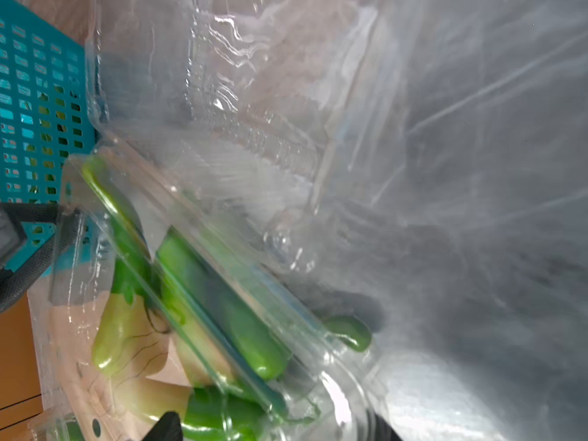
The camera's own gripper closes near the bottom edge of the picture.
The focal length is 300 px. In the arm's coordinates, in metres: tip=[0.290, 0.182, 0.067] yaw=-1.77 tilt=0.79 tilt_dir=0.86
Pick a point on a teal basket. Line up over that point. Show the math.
Teal basket: at (9, 122)
Going straight down, the gripper lands at: (354, 365)
Error right in the picture ~ -0.265 m
Error up in the picture ~ 0.134 m
Picture right, in the arm's axes = (cos(yaw), sin(yaw)) = (cos(-1.77), sin(-1.77)) = (-0.198, -0.980)
Picture up, in the arm's axes = (-sin(yaw), cos(yaw)) = (0.980, -0.198)
Move = error right * picture right + error up * picture up = -0.265 * (-0.198, -0.980) + 0.134 * (0.980, -0.198) = (0.184, 0.233) m
Target = tip + move = (0.290, 0.182) + (0.184, 0.233) = (0.474, 0.415) m
Length of the move = sqrt(0.184**2 + 0.233**2) = 0.297 m
Lined up to begin with (within 0.02 m)? 0.297 >= 0.02, so no
